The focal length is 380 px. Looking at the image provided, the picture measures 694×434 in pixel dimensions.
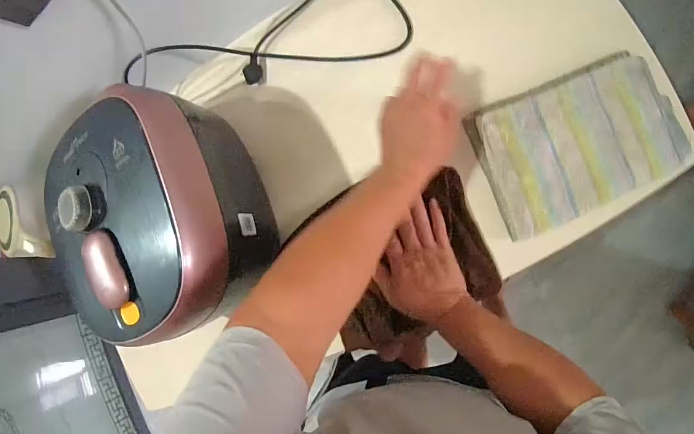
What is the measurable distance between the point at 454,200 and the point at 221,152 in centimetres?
33.9

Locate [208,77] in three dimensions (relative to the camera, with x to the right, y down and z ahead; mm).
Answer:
(-251, -252, 624)

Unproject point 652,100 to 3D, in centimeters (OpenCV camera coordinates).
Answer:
(45.8, -17.5, 41.1)

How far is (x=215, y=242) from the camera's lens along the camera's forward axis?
0.389 m

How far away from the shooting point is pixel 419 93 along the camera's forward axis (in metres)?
0.438

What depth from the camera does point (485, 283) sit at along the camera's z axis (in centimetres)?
49.9

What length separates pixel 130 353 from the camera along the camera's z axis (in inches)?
56.85

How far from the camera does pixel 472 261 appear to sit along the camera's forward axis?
49.9 cm

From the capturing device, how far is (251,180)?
538 mm

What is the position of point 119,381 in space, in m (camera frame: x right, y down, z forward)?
(-1.279, 0.925, 1.703)

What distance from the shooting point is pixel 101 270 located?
0.361 metres

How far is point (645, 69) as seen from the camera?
40.9 centimetres

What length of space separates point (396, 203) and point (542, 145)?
23.0cm

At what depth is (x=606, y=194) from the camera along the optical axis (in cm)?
44.2
